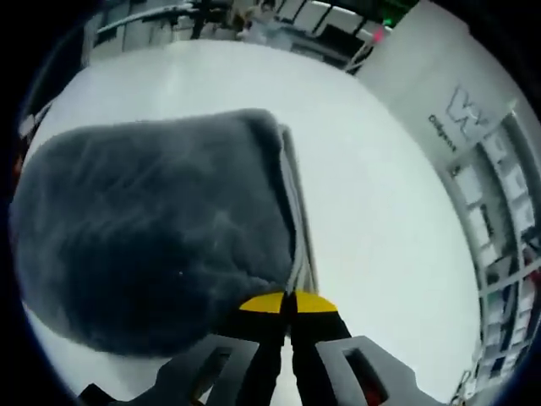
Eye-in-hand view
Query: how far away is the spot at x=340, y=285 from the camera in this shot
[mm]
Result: 149 mm
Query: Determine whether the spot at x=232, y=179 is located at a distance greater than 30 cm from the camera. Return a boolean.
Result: false
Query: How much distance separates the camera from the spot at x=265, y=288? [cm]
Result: 12 cm
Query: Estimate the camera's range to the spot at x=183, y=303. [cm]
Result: 9 cm
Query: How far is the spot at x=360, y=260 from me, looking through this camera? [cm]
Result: 17 cm
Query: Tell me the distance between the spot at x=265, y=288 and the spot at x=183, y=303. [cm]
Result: 6 cm
